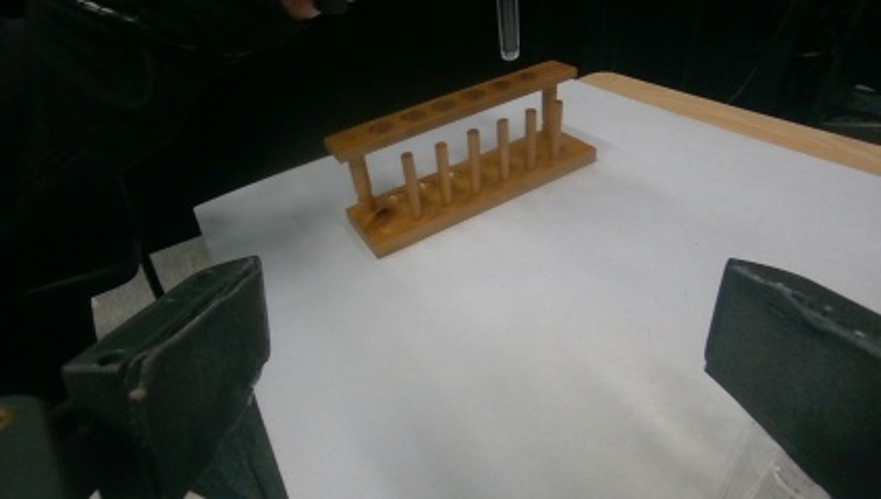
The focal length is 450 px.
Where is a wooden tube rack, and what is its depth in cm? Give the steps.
Position in the image: (395, 217)
Edges: (358, 195), (563, 124)
Size in the image = √((563 − 358)² + (195 − 124)²) = 217 px
Physical size ≈ 19.8 cm
Depth = focal length × physical size ÷ size in the image = 450 × 19.8 ÷ 217 = 41.1 cm
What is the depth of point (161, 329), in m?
0.063
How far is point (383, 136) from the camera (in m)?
0.355
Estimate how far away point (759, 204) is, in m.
0.365
